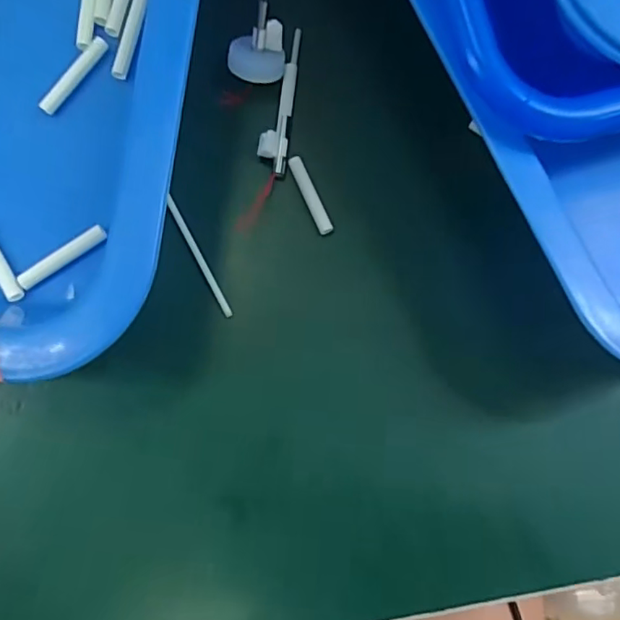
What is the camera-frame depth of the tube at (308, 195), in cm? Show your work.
Edge pixels: (292, 157), (328, 234)
True size parallel to the image plane ≈ 3.1 cm
Size in pixels = √((328 - 292)² + (234 - 157)²) = 85 px
Focal length ≈ 560 px
Distance = focal length · true size / size in pixels = 560 · 3.1 / 85 = 20.4 cm
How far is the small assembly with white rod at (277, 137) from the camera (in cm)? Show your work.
Edge pixels: (295, 29), (277, 177)
True size parallel to the image plane ≈ 5.6 cm
Size in pixels = √((295 - 277)² + (177 - 29)²) = 149 px
Distance = focal length · true size / size in pixels = 560 · 5.6 / 149 = 21.0 cm
